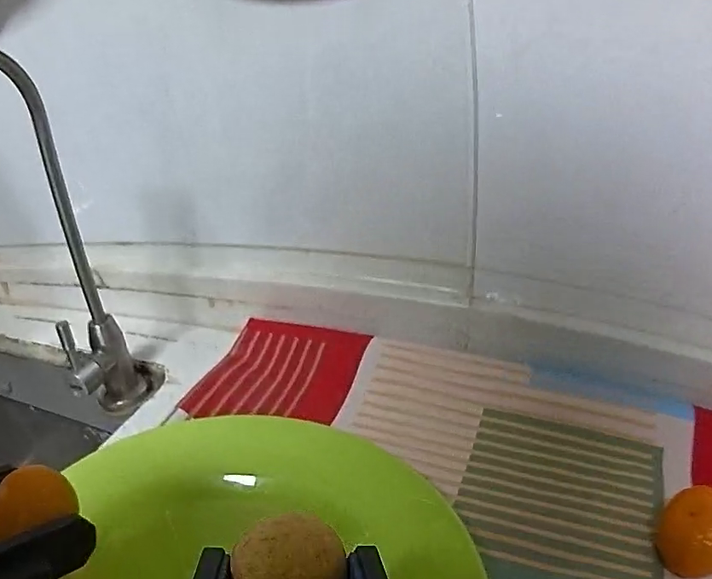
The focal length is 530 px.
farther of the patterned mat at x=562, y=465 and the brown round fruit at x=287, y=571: the patterned mat
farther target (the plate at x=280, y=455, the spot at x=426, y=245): the spot at x=426, y=245
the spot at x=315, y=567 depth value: 10 cm
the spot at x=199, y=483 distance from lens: 23 cm
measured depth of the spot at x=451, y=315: 32 cm
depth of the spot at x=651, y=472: 23 cm
